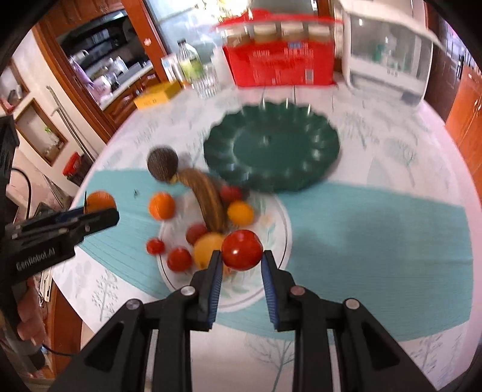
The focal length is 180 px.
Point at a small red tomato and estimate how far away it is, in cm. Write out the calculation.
Pixel: (241, 248)
Opposite edges: (232, 232), (250, 268)
Span in pixels = √((250 − 232)² + (268 − 232)²) = 40 px
Real span ≈ 2.6 cm
Distance from the camera = focal length × real span / span in pixels = 180 × 2.6 / 40 = 11.7 cm
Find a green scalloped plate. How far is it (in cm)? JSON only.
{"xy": [268, 146], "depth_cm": 31.3}
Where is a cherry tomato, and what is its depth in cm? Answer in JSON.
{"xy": [154, 247], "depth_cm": 24.8}
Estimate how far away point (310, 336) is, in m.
0.046
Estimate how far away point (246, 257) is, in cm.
11.1
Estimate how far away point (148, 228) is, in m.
0.293
